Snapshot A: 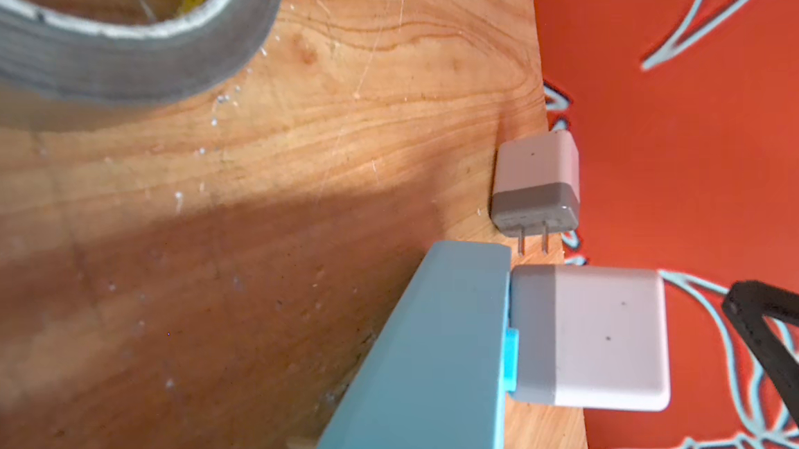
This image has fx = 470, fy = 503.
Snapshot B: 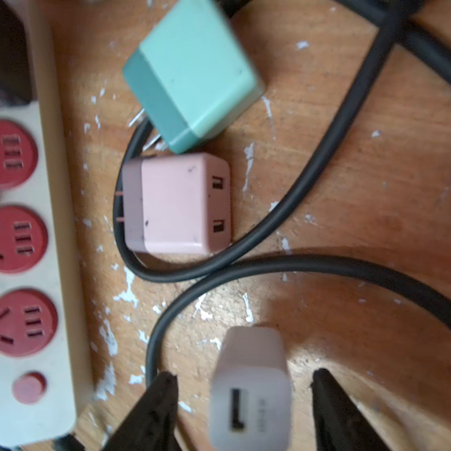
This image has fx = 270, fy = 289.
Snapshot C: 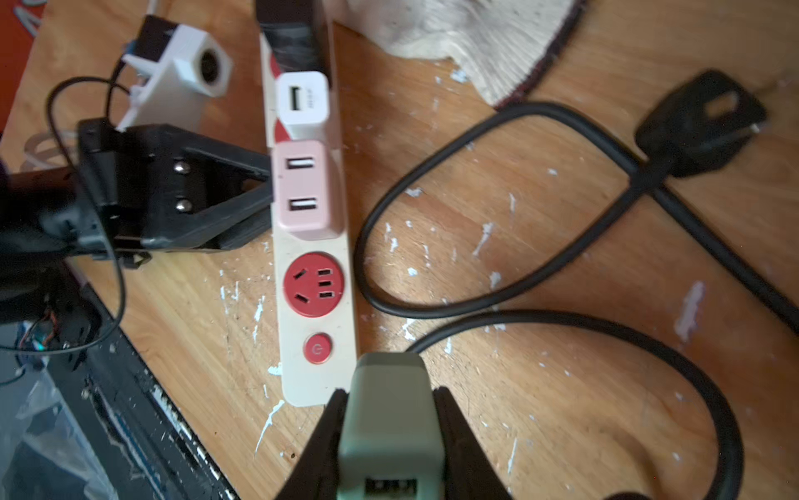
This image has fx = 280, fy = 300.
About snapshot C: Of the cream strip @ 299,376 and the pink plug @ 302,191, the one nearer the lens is the pink plug.
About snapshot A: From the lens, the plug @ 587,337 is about 16.2 cm away.
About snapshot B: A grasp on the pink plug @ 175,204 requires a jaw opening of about 5.0 cm.
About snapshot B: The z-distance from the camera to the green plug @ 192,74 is 10.2 cm.
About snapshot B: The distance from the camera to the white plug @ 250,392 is 8.4 cm.
